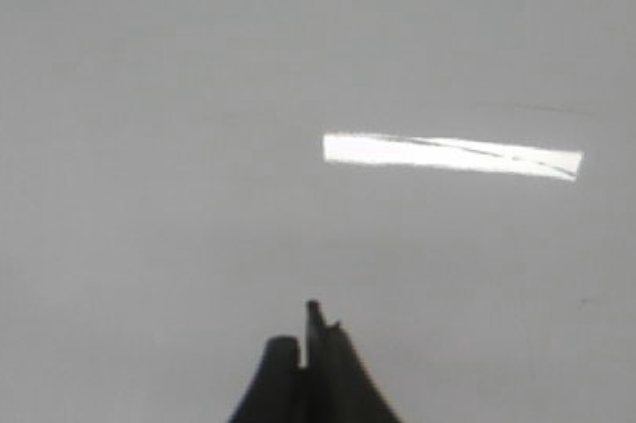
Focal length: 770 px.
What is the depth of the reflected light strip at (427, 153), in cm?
39.2
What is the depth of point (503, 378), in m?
0.40
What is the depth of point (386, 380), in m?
0.40
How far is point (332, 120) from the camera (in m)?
0.41
